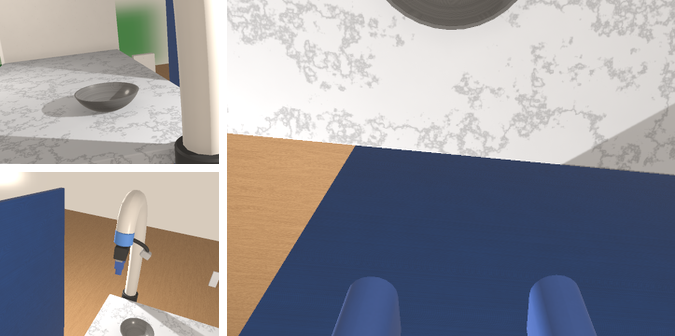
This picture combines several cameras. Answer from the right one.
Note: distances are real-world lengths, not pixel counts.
> How far is the spot at pixel (236,296) from the spot at pixel (273,184)?
The distance is about 23.1 inches.
> What is the distance between the camera and the spot at pixel (471,119)?
The spot at pixel (471,119) sits about 16.3 inches away.
> What's the depth to the spot at pixel (236,296)?
Roughly 68.6 inches from the viewpoint.
